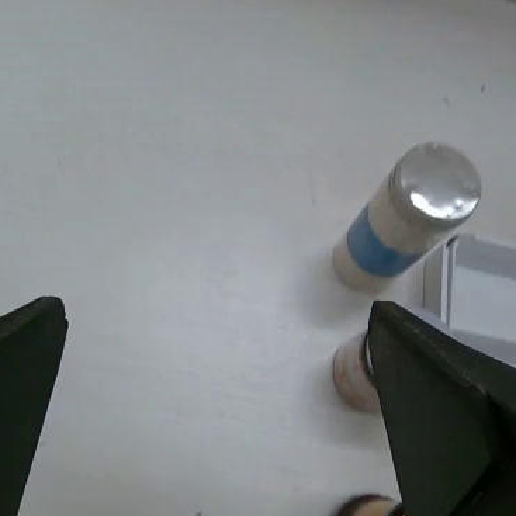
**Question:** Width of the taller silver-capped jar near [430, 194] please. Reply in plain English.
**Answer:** I'd put it at 54 millimetres.

